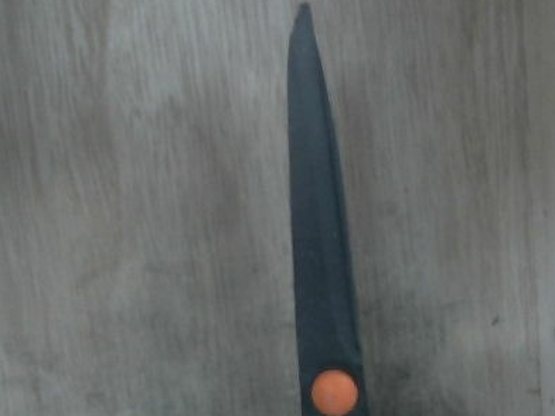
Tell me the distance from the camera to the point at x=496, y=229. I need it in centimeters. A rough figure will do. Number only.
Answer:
17
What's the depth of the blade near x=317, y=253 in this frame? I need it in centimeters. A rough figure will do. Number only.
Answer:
14
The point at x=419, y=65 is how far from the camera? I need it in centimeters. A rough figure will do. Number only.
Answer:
16
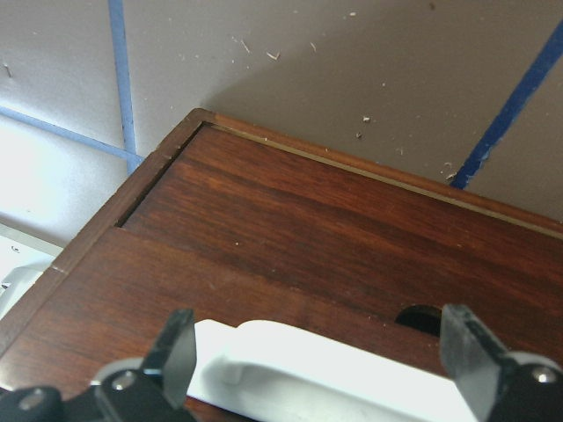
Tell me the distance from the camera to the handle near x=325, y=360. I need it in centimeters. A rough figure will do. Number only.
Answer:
17
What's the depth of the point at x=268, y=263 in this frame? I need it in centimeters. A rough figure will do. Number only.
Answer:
20
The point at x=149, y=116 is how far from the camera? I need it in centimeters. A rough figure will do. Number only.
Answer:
30
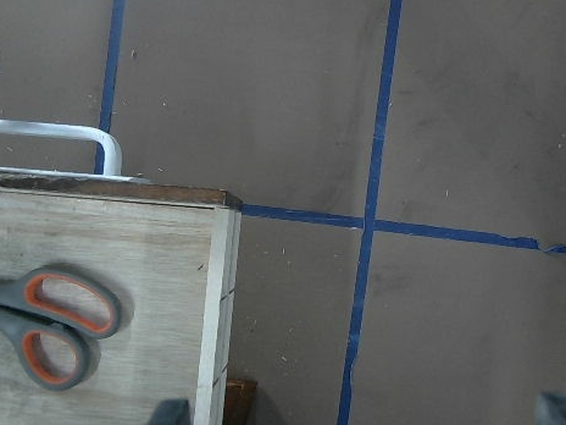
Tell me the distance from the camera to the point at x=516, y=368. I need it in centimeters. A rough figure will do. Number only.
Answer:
50
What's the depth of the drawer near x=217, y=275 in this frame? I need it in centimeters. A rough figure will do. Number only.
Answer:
35
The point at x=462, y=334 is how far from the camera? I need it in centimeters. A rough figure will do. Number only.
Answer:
50
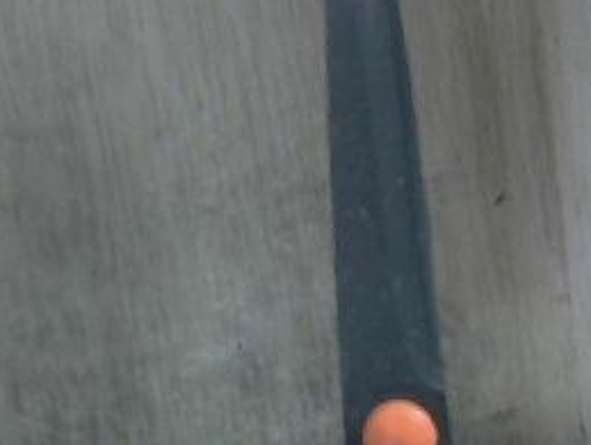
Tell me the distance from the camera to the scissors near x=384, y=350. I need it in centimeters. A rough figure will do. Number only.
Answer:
14
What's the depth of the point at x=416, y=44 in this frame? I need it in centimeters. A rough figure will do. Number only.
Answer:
19
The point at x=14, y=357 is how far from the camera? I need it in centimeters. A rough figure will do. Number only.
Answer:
19
